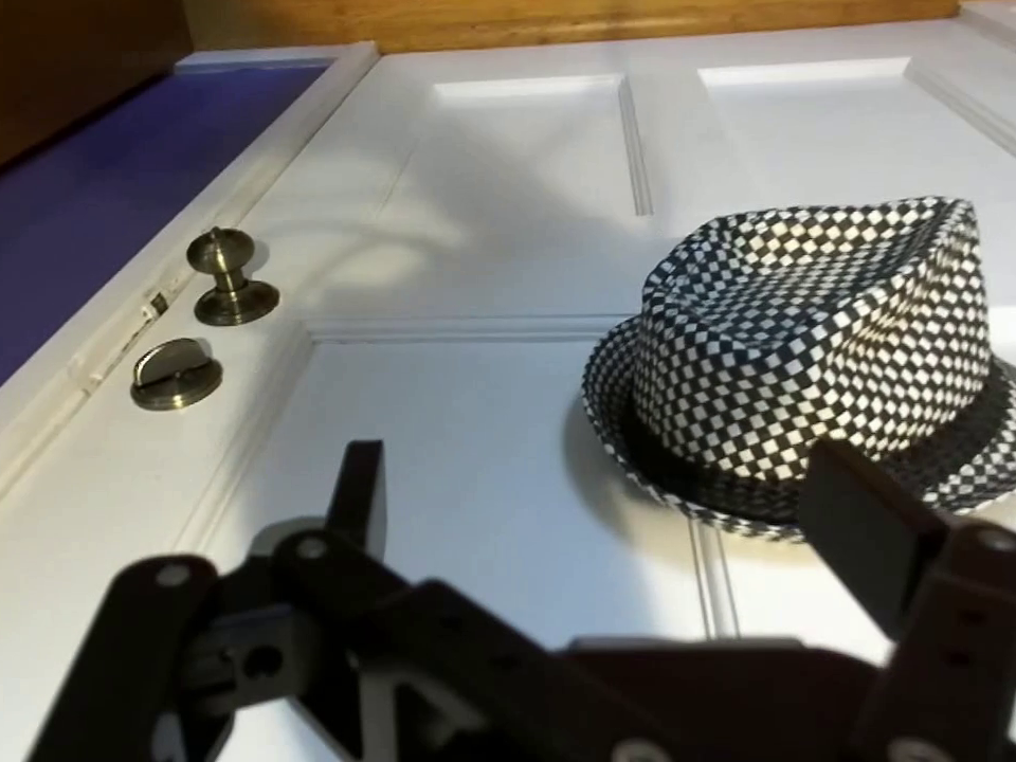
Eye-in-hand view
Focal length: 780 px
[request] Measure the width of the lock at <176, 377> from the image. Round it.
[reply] 6 cm.
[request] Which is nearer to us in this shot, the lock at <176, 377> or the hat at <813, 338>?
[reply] The hat.
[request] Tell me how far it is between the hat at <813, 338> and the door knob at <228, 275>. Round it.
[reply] 43 cm.
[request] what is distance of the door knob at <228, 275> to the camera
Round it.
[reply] 62 cm.
